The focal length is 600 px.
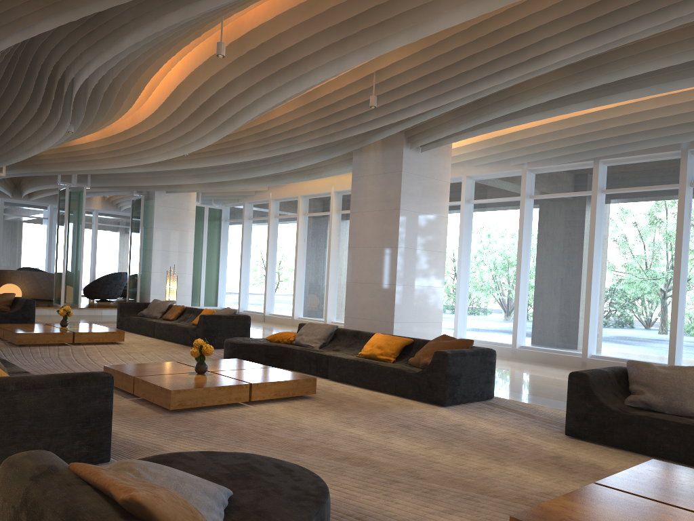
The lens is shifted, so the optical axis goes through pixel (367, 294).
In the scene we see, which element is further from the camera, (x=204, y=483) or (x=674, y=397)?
(x=674, y=397)

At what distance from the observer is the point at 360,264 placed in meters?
10.6

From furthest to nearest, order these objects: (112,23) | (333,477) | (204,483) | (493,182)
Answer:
1. (493,182)
2. (112,23)
3. (333,477)
4. (204,483)

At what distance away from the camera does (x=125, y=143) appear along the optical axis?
12.3 meters

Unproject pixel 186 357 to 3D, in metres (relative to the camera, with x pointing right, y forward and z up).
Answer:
(-2.69, 8.90, -0.92)

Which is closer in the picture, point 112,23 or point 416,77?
point 112,23

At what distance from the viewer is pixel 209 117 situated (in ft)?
32.4

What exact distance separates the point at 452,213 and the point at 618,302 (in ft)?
13.0

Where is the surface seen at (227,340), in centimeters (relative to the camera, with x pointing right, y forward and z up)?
(-202, 864, -65)

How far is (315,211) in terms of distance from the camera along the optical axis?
1586 centimetres

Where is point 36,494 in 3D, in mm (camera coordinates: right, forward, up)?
(-976, 1773, -586)

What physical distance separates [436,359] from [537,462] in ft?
6.69

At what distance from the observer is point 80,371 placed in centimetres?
717

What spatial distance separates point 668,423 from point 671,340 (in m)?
5.09

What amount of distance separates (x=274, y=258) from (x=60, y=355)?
9159 millimetres

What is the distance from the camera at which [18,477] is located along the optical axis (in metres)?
1.91

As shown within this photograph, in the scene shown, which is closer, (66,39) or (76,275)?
(66,39)

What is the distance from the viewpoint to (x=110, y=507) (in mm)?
1651

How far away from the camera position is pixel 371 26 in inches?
231

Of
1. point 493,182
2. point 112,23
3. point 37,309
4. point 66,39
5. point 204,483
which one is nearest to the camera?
point 204,483

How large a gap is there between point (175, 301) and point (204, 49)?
6.31 meters

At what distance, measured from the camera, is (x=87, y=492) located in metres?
1.75

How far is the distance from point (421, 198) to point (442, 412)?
16.9ft
